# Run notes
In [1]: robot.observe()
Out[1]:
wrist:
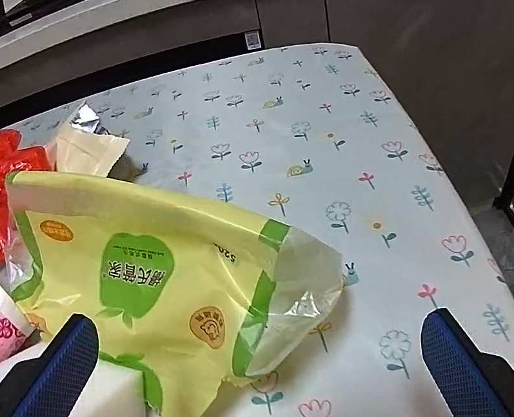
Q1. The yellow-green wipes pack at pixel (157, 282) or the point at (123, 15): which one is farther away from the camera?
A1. The point at (123, 15).

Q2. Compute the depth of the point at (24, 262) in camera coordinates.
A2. 19.8 centimeters.

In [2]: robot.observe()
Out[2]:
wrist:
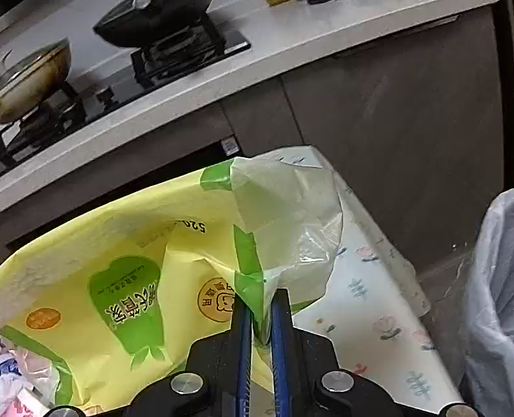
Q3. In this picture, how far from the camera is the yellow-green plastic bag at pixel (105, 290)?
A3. 14.7 centimeters.

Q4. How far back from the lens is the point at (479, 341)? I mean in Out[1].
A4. 17.5 centimeters.

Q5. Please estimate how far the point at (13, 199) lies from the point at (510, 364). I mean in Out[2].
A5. 86.2 centimeters.

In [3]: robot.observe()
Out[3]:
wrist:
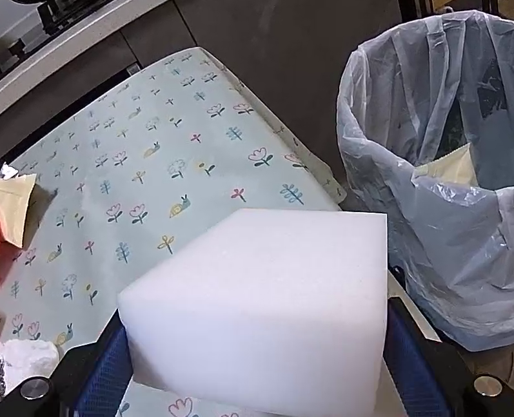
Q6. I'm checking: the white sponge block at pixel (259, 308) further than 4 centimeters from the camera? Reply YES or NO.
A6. YES.

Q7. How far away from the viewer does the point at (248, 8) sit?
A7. 75.8 centimeters.

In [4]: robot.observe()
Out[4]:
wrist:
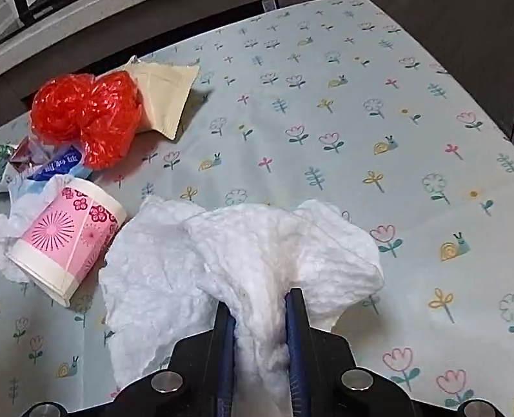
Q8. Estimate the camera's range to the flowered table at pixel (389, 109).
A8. 30.3 centimeters.

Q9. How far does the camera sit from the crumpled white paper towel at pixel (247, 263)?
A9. 13.1 centimeters.

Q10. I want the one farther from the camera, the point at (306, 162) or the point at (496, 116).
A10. The point at (496, 116).

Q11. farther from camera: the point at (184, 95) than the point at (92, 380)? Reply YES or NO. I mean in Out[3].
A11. YES.

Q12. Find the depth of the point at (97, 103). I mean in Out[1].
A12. 44.7 centimeters.

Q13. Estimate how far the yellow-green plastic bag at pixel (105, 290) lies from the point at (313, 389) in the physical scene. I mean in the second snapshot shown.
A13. 10.2 centimeters.

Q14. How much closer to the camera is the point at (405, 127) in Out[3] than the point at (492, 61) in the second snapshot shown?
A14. 33.2 centimeters.

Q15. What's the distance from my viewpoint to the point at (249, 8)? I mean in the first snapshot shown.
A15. 62.1 centimeters.

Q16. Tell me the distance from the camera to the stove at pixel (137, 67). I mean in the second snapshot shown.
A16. 86.3 centimeters.

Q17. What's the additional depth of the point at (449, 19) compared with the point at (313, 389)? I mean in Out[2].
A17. 60.5 centimeters.

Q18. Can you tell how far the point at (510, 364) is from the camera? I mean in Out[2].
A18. 20.1 centimeters.

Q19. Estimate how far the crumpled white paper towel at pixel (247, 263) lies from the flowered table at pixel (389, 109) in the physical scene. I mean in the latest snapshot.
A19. 22.6 centimeters.

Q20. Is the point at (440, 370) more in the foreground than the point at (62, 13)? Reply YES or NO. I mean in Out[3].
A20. YES.

